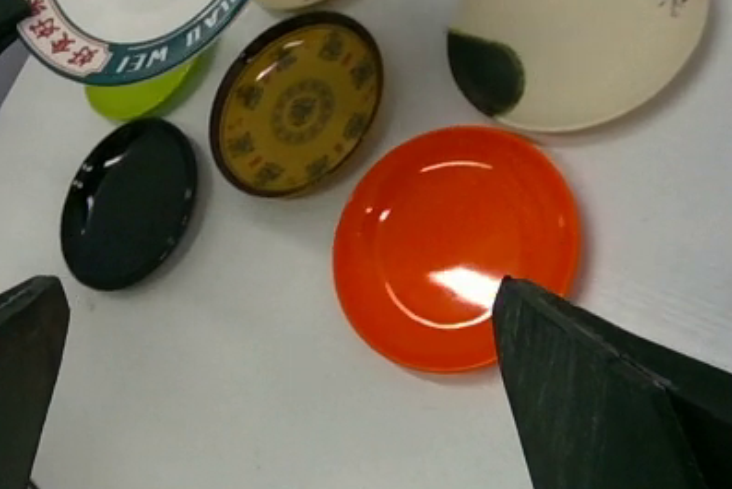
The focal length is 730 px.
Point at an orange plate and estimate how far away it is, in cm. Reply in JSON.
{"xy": [458, 246], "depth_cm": 43.5}
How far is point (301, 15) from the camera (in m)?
0.565
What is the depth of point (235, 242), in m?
0.537
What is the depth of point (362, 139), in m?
0.491
